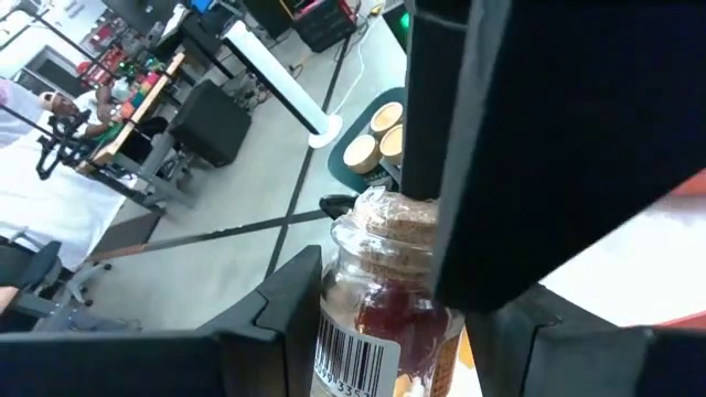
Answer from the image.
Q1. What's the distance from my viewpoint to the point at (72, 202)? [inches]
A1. 153.1 in

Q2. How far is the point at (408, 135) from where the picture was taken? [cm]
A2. 10.6 cm

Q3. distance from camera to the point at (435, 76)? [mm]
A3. 102 mm

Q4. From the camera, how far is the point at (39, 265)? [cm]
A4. 358.5 cm

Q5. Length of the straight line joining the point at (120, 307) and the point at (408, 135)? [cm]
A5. 382.4 cm

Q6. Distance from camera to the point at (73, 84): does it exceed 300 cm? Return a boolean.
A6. true

